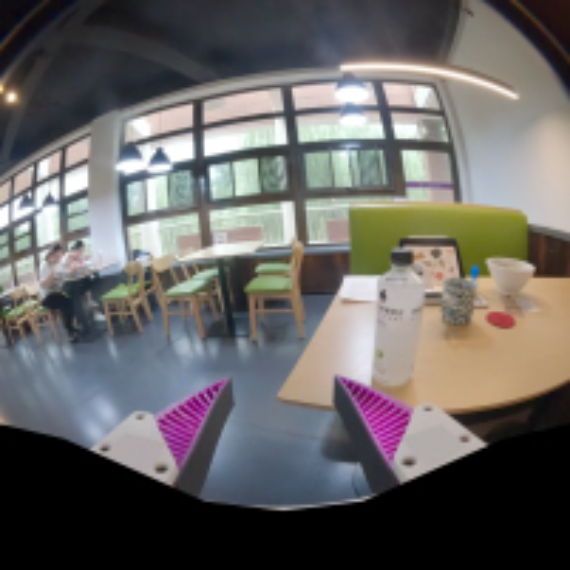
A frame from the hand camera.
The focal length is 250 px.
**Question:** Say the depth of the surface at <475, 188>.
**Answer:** 2.23m.

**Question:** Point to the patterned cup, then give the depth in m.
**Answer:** <457, 302>, 0.44m

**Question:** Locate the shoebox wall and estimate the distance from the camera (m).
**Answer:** I can't see the shoebox wall here.

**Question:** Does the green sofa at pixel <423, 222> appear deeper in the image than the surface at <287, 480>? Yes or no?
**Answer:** Yes.

